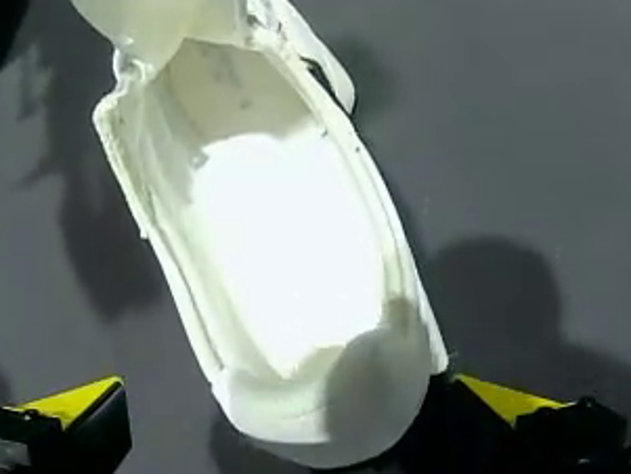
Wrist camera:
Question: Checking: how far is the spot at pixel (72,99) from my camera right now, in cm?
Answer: Estimated at 29.6 cm.

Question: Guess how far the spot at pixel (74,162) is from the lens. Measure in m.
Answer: Depth: 0.276 m.

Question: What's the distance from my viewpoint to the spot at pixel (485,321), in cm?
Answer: 19.8 cm.

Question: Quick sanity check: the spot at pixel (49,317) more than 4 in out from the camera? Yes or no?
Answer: yes

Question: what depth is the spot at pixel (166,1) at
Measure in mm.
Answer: The camera is 135 mm from the spot at pixel (166,1).

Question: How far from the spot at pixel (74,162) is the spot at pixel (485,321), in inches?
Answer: About 10.9 in, straight-line.

